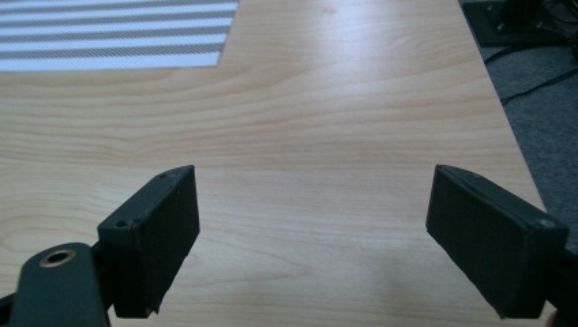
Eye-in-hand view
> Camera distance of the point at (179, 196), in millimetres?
80 millimetres
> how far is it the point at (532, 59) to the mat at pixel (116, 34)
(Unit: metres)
1.507 metres
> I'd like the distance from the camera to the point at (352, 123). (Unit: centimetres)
16.7 centimetres
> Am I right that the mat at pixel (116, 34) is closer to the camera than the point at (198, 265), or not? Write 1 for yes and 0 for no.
0
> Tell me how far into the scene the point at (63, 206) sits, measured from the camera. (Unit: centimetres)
15.5 centimetres
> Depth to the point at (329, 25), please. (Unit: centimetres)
22.0 centimetres
